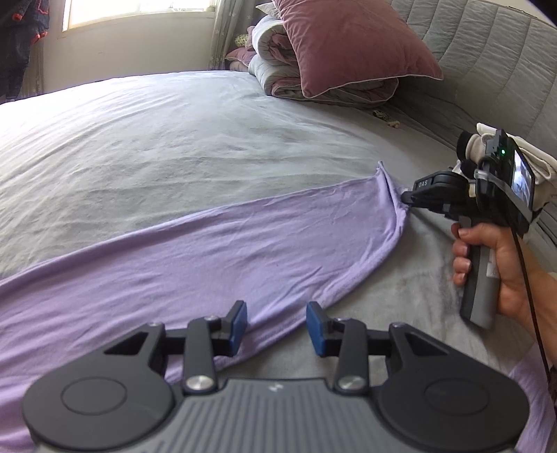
Query: Give me the range from the camera to point <413, 322>. [cm] Round it. Answer in JSON.
Result: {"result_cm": 19}
Query: Taking depth into account, what's the distance between point <248, 318> and point <426, 163>, in cm? Round it. Answer in JSON.
Result: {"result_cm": 53}
Query: Checking: how far is point <389, 233> from my camera right now, in cm? Round it. Answer in JSON.
Result: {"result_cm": 28}
Query: How far away from the viewer does point <426, 163> sit, in cm? Round it. Answer in JSON.
Result: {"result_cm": 49}
Query: Checking: how far is point <310, 136> from point <413, 322>, in cm? Round it. Answer in JSON.
Result: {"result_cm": 39}
Query: Which one is more in the foreground, point <310, 136> or point <248, 318>? Answer in JSON.
Result: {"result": "point <248, 318>"}
Query: Please report the distance between the lens and point <411, 353>. [cm] Round it. Answer in JSON.
Result: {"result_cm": 7}
